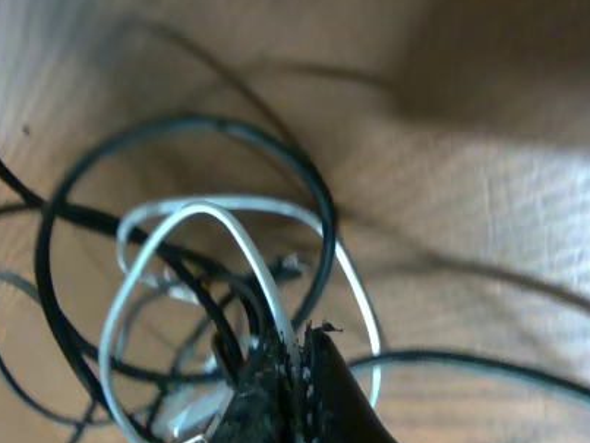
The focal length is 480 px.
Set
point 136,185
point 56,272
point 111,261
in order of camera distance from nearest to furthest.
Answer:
point 136,185, point 111,261, point 56,272

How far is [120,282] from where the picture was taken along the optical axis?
11.61 inches

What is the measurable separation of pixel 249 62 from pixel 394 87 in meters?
0.049

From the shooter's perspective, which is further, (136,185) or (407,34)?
(136,185)

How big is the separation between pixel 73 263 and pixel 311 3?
0.280 meters

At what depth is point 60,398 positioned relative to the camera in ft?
2.003

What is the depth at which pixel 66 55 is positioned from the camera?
8.21 inches

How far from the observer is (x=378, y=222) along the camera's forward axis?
0.144 metres

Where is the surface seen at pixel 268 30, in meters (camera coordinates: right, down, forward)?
(-0.008, -0.055, 0.135)

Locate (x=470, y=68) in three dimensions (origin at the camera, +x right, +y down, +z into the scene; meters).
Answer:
(0.039, -0.034, 0.106)

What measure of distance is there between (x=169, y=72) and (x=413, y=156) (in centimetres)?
9.7

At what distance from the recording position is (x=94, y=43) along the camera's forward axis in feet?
0.627

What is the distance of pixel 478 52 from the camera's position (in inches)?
4.07

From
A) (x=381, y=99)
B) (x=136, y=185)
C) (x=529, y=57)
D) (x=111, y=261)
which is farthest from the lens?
(x=111, y=261)

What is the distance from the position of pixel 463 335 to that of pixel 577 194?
57 millimetres

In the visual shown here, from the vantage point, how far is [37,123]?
0.264 m

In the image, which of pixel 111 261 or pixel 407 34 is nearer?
pixel 407 34

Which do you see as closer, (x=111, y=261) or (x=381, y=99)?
(x=381, y=99)

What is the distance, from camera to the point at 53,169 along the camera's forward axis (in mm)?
279

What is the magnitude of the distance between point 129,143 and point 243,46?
0.092m

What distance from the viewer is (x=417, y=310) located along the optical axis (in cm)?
15.1

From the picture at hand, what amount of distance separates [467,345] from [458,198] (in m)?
0.049

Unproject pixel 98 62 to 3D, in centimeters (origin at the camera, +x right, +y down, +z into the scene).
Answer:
(-8.3, -6.7, 19.6)
